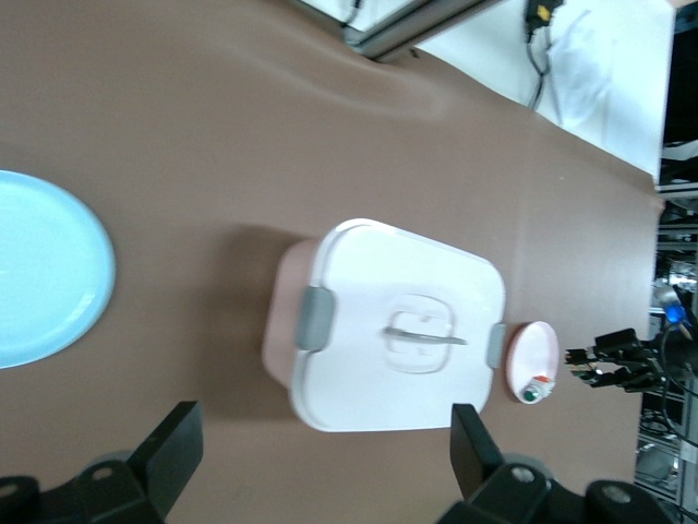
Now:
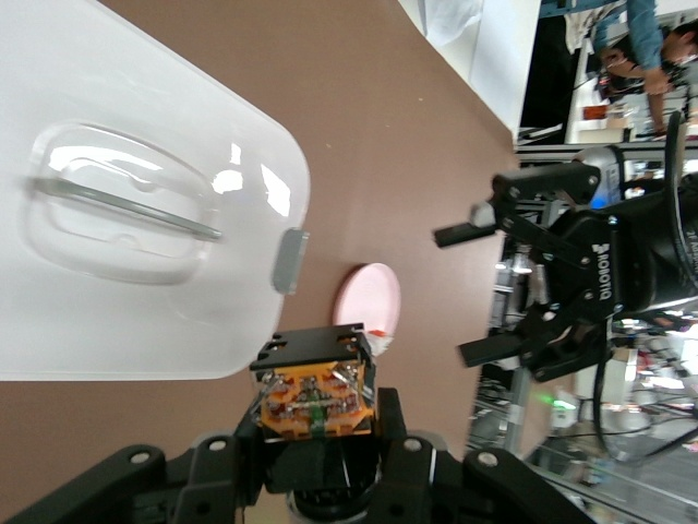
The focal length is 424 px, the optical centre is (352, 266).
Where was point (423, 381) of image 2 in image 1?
[584, 418]
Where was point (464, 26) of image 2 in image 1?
[594, 103]
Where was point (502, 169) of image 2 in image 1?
[644, 212]
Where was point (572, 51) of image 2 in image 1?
out of view
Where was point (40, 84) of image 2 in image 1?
[387, 282]
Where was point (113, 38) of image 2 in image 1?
[411, 247]
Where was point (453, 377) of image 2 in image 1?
[614, 411]
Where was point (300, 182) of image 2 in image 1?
[498, 293]
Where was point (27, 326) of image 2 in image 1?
[383, 402]
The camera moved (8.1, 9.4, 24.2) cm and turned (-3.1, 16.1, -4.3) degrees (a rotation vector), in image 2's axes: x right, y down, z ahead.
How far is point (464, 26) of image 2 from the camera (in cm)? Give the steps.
In image 1: (594, 103)
Lens distortion: small
Corrected for the turn = (594, 103) rotated by (3.1, -16.1, 4.3) degrees = (469, 109)
Parallax in y = 109 - 26 = 83 px
Pixels from centre = 109 - 266 = -157 px
Depth = (focal length * move down - pixels from centre * move ahead) / parallax = (424 * 9.4 - (-157) * 24.2) / 83 = (3985.6 - (-3799.4)) / 83 = 7785 / 83 = 93.8 cm
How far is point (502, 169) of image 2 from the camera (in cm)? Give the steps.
In image 1: (644, 212)
Lens distortion: small
Corrected for the turn = (644, 212) rotated by (3.1, -16.1, 4.3) degrees = (498, 212)
Parallax in y = 212 - 169 = 43 px
Pixels from centre = 212 - 266 = -54 px
Depth = (focal length * move down - pixels from centre * move ahead) / parallax = (424 * 9.4 - (-54) * 24.2) / 43 = (3985.6 - (-1306.8)) / 43 = 5292.4 / 43 = 123.1 cm
